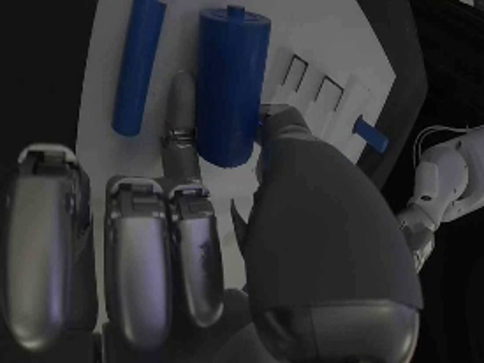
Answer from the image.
[request] Work out how far the thick blue cylinder near 231,81 is from the camera's viewpoint.
[reply] 10.7 centimeters.
[request] What is the distance between the camera and the thin blue cylinder near 138,60?
[reply] Its depth is about 9.3 centimeters.
[request] Test: the thick blue cylinder near 231,81 width greater than 5.6 centimeters? Write 1 for yes and 0 for no.
[reply] 0
